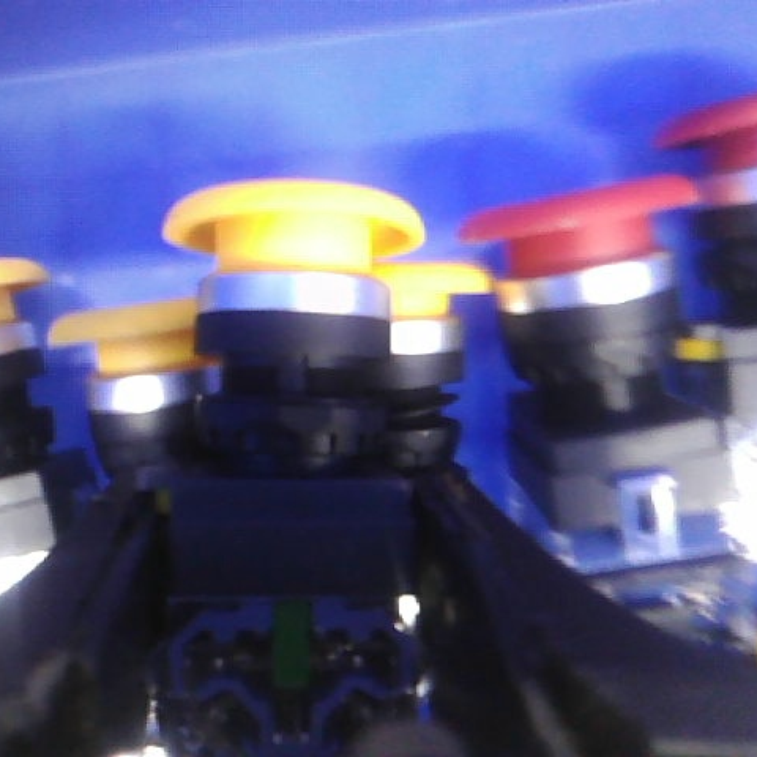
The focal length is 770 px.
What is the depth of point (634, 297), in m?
0.12
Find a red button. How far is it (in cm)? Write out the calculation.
Position in the image: (570, 232)
Endpoints: (574, 193), (589, 268)
Size in pixels = sqrt((589 - 574)**2 + (268 - 193)**2) = 76 px
Actual size ~ 1.3 cm
Distance = focal length * actual size / size in pixels = 770 * 1.3 / 76 = 13.2 cm
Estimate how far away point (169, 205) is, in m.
0.17
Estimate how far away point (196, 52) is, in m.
0.16
